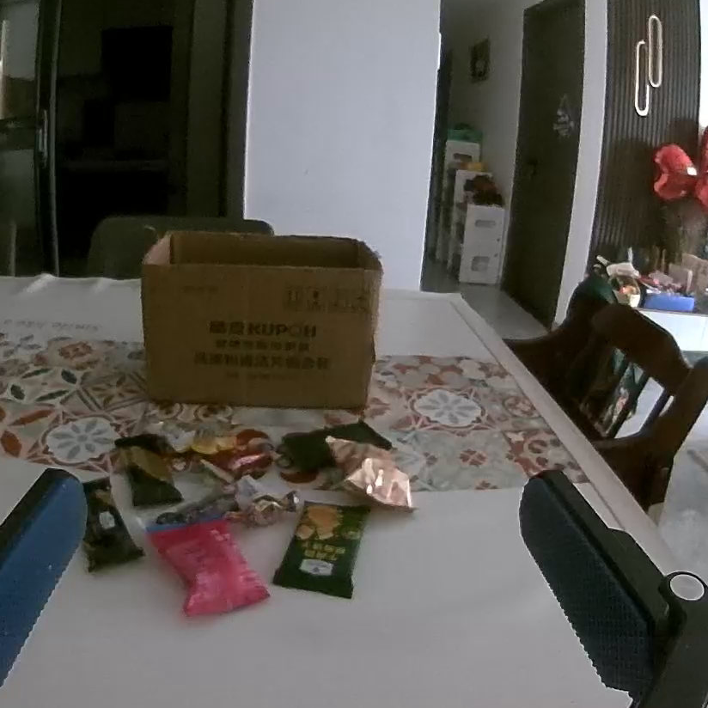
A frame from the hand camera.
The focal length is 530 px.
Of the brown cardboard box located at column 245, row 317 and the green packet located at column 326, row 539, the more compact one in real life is the green packet.
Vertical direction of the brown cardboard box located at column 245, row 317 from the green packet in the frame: up
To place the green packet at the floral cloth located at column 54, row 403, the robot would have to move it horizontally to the left in the image.
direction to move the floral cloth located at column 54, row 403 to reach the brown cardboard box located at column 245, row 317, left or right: right
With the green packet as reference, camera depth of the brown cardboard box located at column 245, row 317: farther.
